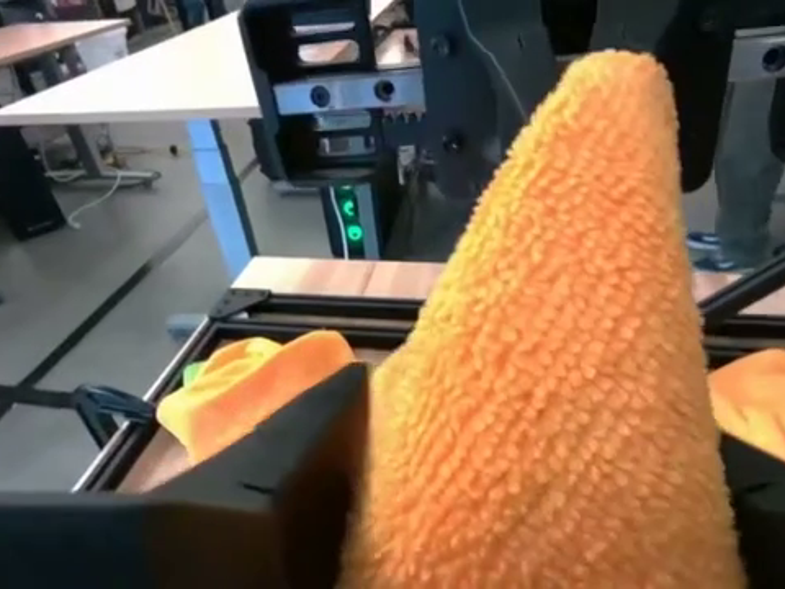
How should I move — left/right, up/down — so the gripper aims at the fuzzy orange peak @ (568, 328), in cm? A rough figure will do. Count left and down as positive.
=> -1, -3
